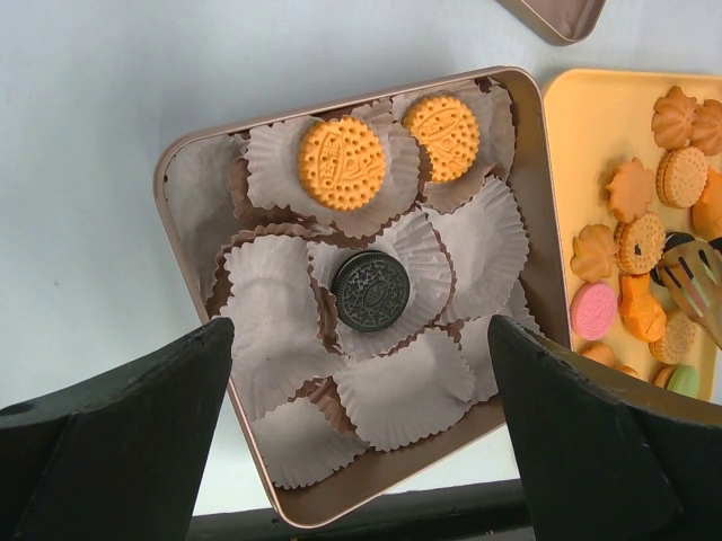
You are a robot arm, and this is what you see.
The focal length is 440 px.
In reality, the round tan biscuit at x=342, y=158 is two inches wide.
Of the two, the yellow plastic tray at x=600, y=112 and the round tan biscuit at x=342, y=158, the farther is the yellow plastic tray.
